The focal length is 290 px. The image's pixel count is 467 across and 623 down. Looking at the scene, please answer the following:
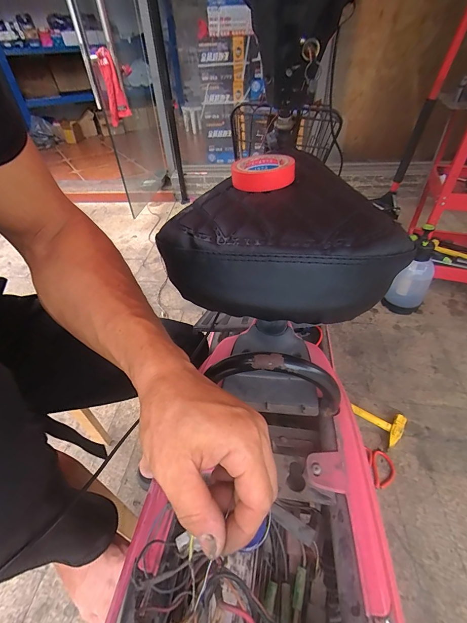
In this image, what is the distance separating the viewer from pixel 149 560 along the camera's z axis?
0.213 m

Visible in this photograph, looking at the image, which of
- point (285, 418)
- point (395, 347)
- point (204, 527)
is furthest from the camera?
point (395, 347)

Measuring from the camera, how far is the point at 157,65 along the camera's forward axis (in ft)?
4.912

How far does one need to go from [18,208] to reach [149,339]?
0.156m

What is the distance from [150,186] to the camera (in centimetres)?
200.8

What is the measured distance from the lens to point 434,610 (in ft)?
1.869

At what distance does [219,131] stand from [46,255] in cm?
187.4

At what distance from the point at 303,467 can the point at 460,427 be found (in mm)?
839

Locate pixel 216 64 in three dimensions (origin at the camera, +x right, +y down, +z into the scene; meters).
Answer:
(-0.090, -1.267, 1.494)

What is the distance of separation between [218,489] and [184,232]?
183 mm

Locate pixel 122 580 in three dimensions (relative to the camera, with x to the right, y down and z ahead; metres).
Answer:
(-0.082, 0.200, 0.217)

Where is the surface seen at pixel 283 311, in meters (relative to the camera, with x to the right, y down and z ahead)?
(0.036, 0.000, 0.207)

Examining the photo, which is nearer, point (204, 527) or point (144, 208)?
point (204, 527)

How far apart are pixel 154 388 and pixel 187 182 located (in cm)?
197.7

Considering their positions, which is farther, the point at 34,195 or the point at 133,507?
the point at 133,507

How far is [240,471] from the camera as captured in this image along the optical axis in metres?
0.173

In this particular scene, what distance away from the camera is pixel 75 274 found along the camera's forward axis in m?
0.254

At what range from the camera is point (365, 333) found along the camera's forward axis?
112.6 cm

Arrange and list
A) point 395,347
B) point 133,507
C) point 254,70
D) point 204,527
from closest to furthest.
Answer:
1. point 204,527
2. point 133,507
3. point 395,347
4. point 254,70

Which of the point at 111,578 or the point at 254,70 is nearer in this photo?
the point at 111,578

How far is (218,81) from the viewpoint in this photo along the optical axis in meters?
1.584

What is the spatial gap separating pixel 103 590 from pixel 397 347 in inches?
42.15

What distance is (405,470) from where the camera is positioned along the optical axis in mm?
760
